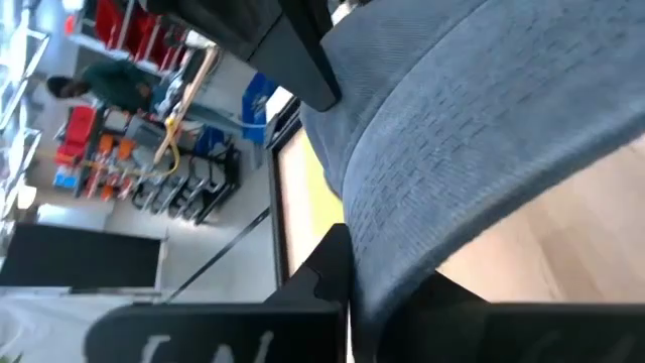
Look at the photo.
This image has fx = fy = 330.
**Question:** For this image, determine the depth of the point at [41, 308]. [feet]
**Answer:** 9.8 ft

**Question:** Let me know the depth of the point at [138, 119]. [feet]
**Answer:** 8.7 ft

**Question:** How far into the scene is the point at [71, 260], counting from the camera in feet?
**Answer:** 12.3 ft

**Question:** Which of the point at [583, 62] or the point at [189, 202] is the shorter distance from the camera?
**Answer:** the point at [583, 62]

